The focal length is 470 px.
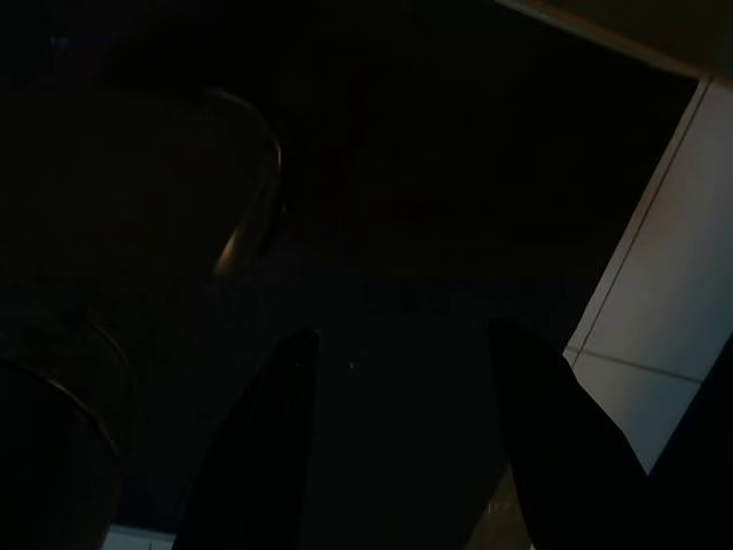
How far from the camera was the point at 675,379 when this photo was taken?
2.654 feet

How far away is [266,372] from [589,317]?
759mm

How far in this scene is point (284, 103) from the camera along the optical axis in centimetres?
58.1

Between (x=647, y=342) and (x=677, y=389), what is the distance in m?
0.12

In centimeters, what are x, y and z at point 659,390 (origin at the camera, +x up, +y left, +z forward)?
(-21.3, -50.7, 81.3)

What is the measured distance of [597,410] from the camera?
3.13 inches

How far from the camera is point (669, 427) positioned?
84.0 centimetres

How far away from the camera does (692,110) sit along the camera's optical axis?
0.65m

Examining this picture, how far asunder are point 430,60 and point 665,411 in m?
0.73

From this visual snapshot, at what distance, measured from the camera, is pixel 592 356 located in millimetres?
772

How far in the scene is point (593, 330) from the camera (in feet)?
2.48

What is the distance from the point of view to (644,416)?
0.83 metres

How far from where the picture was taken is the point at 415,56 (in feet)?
1.93

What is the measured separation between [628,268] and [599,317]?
8.9cm

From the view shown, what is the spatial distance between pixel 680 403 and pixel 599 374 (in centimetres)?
18.0

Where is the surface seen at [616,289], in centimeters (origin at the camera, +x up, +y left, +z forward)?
(-3.3, -39.0, 73.4)

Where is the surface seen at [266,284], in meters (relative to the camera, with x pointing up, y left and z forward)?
(-0.023, 0.145, 0.653)
